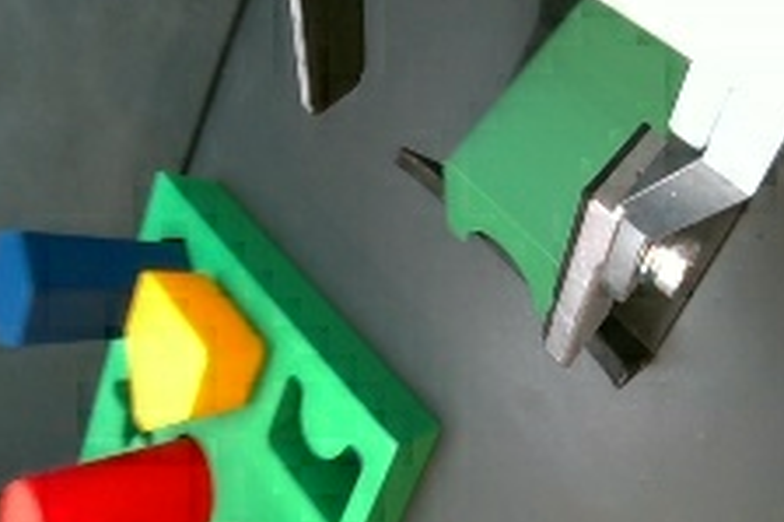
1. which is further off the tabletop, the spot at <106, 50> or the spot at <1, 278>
The spot at <1, 278>
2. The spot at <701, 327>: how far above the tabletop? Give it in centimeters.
0.0 centimetres
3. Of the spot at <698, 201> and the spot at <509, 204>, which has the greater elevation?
The spot at <698, 201>
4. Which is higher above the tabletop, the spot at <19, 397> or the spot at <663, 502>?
The spot at <19, 397>
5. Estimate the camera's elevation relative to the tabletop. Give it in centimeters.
28.6 centimetres
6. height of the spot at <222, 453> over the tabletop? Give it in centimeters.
5.0 centimetres
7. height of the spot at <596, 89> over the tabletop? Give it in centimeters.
6.0 centimetres
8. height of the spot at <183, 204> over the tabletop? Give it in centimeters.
5.0 centimetres
